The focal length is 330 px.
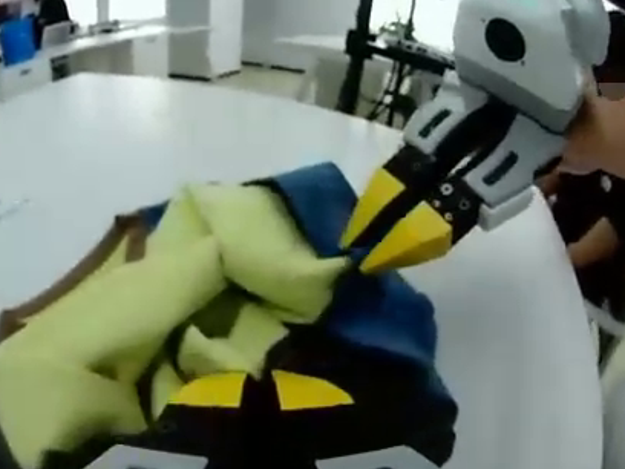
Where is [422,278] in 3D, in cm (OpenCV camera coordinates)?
(8.7, 3.4, 24.5)

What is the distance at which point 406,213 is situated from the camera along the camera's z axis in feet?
0.55

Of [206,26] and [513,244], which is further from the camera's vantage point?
[206,26]

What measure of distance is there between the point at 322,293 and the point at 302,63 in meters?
4.75

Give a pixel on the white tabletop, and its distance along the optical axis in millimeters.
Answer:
(63, 181), 269 millimeters

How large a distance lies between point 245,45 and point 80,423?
5150mm

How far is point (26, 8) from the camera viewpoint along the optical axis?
257.2cm

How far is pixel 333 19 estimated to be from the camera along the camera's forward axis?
12.117ft

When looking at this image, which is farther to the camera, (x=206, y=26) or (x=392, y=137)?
(x=206, y=26)

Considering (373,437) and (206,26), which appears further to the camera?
(206,26)

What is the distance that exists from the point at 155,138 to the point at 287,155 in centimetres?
17.2

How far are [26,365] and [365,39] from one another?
72.6 cm

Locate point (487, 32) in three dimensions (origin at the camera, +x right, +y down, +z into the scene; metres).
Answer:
(0.094, -0.099, 0.124)

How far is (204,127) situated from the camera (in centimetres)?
41.2

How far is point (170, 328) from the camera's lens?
0.384 ft

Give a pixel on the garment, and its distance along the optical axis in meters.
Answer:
(216, 319), 0.140 meters

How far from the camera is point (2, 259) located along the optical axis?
0.566ft

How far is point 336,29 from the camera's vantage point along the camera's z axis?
12.379ft

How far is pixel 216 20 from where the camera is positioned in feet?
10.49
